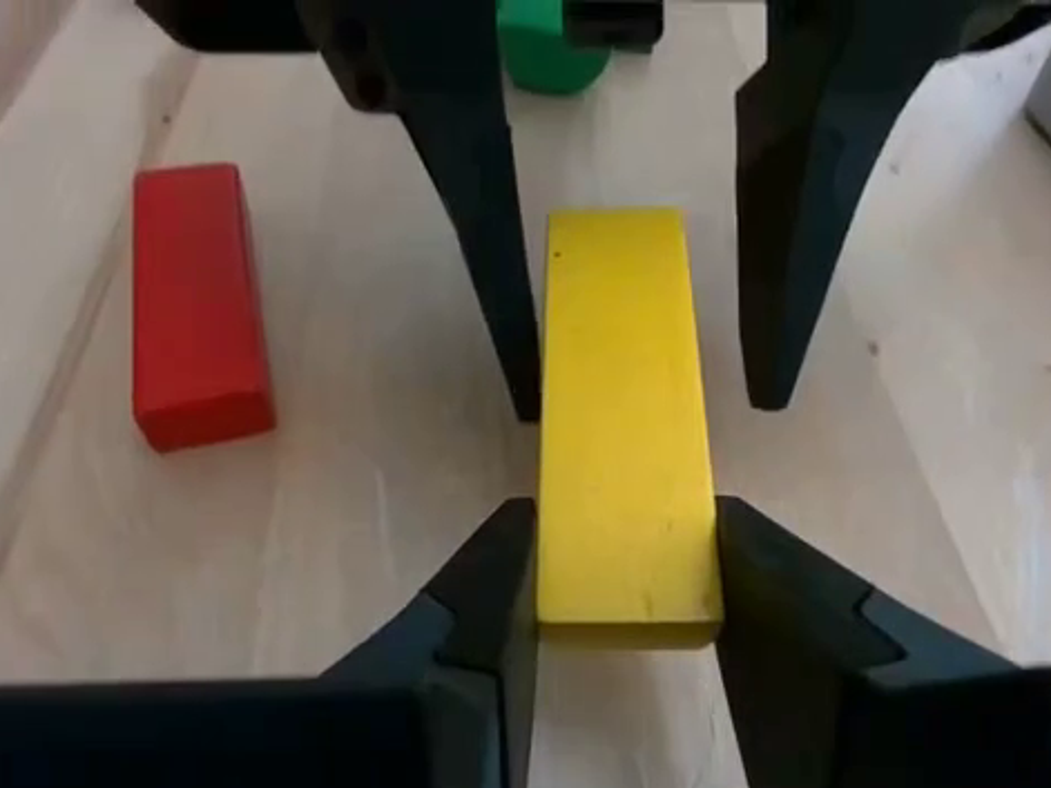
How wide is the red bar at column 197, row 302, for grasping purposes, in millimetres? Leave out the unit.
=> 25
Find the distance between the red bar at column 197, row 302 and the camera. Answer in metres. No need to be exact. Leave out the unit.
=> 0.15
